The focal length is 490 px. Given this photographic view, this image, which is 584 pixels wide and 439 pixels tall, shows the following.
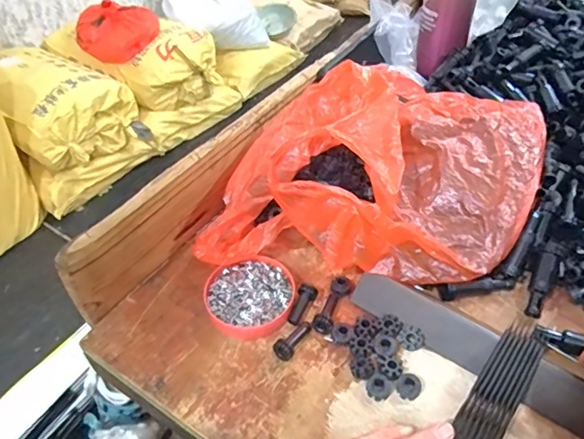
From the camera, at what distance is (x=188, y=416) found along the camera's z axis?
384 mm

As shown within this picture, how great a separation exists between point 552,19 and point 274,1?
193.8cm

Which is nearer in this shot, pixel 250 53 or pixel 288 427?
pixel 288 427

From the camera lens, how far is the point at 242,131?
52.4 cm

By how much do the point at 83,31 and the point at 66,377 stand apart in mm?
1267

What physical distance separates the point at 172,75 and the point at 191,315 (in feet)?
5.14

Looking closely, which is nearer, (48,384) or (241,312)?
(241,312)

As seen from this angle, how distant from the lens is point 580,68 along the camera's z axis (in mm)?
600

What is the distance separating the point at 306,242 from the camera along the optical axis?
504 millimetres

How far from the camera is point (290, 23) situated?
2.46 metres

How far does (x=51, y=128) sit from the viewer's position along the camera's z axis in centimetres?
160.2

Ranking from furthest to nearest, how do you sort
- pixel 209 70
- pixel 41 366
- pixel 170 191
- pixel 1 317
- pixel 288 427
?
pixel 209 70
pixel 1 317
pixel 41 366
pixel 170 191
pixel 288 427

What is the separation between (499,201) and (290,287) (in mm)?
206

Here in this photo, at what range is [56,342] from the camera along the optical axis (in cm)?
137.5

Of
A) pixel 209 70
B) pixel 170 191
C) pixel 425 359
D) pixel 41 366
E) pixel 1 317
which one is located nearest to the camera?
pixel 425 359

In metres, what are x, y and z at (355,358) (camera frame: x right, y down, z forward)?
(0.052, 0.114, 0.405)

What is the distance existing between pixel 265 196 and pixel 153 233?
0.368ft

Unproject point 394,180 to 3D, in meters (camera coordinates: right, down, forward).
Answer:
(0.084, -0.032, 0.405)

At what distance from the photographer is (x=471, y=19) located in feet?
2.17

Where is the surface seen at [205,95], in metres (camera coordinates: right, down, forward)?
(-0.351, -0.502, 1.996)

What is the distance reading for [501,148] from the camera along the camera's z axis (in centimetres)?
46.8

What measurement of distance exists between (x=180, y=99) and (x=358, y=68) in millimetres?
1552

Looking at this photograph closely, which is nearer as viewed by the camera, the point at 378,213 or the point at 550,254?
the point at 378,213
